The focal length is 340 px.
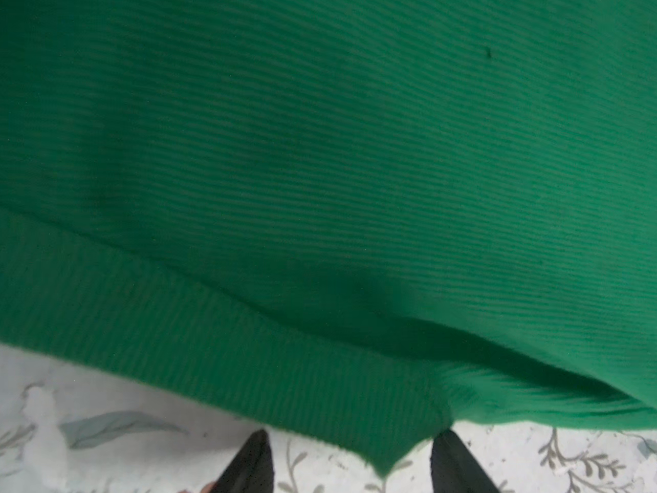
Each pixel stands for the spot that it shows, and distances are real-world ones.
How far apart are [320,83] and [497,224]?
0.179 feet

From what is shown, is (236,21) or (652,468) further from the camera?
(652,468)

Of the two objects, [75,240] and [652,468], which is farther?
[652,468]

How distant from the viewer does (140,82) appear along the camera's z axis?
0.07 meters

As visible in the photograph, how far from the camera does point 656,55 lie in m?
0.08

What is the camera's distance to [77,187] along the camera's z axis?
0.257 ft

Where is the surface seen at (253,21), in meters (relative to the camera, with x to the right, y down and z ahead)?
(-0.015, -0.043, 0.073)

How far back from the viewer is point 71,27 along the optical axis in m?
0.07

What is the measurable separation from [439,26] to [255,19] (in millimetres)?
40

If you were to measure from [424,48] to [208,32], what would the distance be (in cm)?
4.6

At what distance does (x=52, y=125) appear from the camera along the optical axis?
0.07m

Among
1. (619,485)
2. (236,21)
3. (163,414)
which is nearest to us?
(236,21)

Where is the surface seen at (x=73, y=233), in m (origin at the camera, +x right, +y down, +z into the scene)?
(-0.056, -0.003, 0.081)

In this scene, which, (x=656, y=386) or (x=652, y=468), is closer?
(x=656, y=386)

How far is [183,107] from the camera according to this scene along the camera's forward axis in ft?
0.25

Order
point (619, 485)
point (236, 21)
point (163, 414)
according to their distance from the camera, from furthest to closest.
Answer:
1. point (619, 485)
2. point (163, 414)
3. point (236, 21)

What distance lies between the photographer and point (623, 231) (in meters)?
0.09

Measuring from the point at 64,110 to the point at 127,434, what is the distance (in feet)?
0.25

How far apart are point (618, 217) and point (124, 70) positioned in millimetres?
127

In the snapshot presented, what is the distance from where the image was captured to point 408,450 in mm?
94

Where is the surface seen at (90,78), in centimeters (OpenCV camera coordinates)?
(-4.7, -3.2, 7.4)

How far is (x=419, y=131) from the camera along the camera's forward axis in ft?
0.27

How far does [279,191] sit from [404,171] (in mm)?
30
